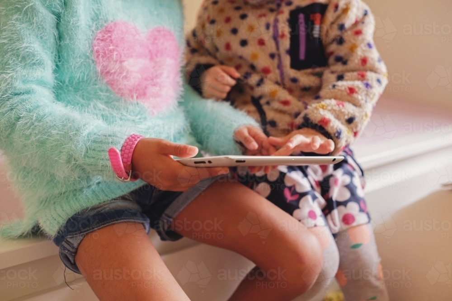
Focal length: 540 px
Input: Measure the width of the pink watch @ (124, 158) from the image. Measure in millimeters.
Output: It's about 33 millimeters across.
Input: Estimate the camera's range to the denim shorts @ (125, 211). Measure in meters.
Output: Around 0.794 meters.
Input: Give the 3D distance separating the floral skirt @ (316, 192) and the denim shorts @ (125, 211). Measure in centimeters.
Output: Close to 34.4 centimeters.
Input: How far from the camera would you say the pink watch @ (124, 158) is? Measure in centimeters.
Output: Somewhere near 73.8 centimeters.
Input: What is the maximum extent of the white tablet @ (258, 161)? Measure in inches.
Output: Roughly 8.8 inches at its longest.
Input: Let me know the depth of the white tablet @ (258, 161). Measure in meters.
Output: 0.725 meters from the camera.
